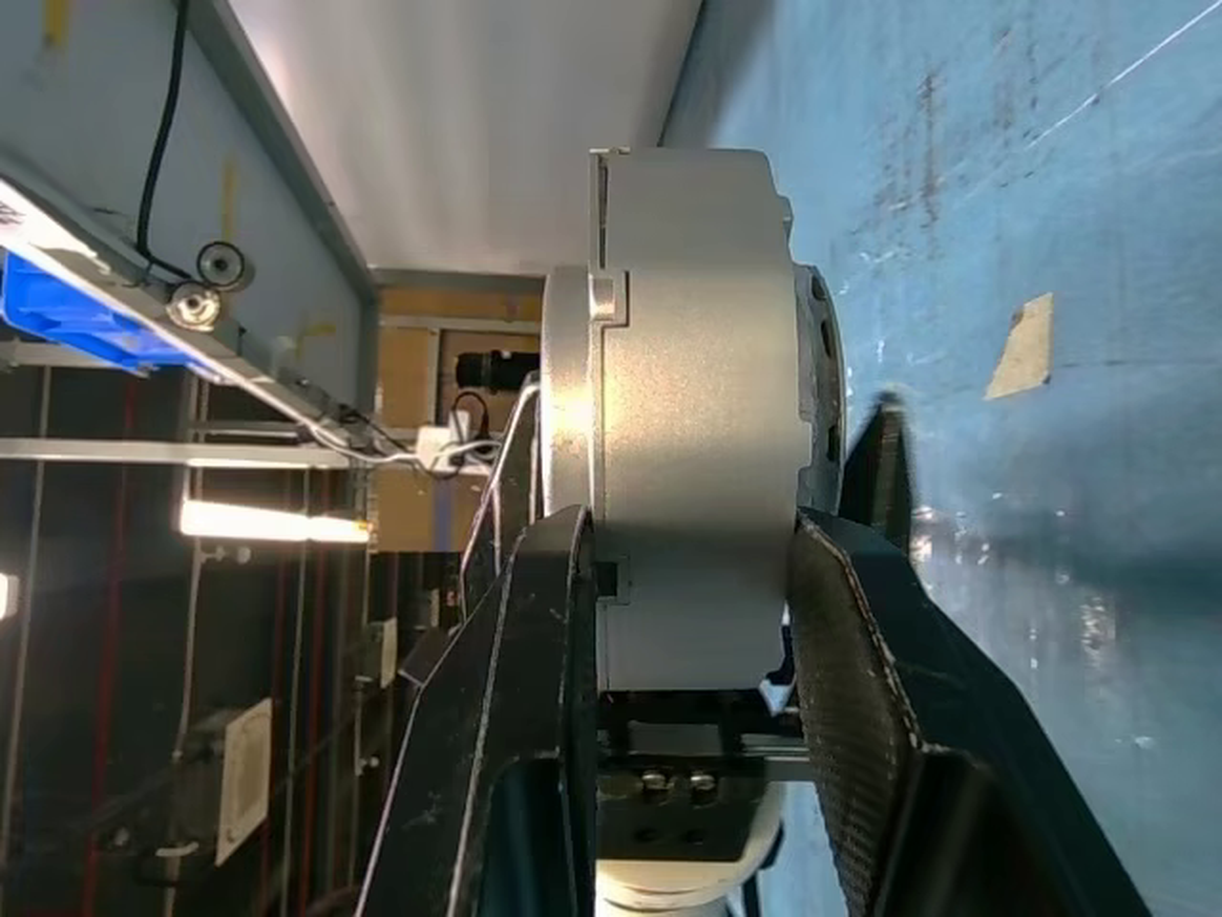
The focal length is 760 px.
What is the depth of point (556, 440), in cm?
10.0
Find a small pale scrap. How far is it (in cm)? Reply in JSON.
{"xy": [1024, 367], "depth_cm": 20.2}
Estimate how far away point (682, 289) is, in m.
0.10
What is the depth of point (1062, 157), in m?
0.19
